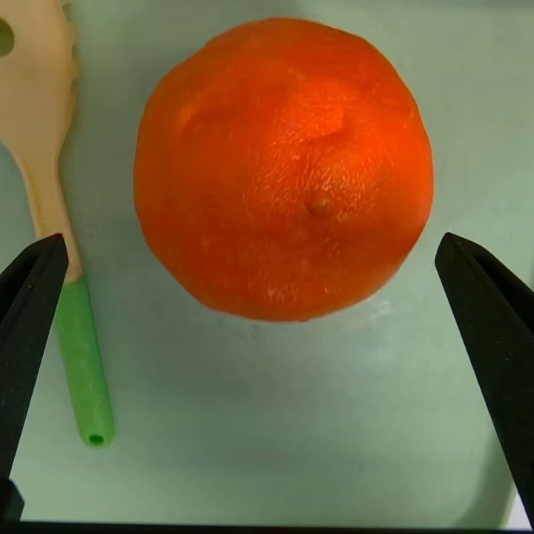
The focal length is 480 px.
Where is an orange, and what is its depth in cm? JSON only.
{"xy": [282, 173], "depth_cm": 9.0}
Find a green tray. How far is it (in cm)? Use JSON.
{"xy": [311, 423], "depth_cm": 19.8}
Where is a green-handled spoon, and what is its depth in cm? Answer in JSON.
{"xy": [8, 35], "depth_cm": 13.3}
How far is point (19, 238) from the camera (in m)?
0.17
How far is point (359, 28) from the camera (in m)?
0.15
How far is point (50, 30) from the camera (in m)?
0.13
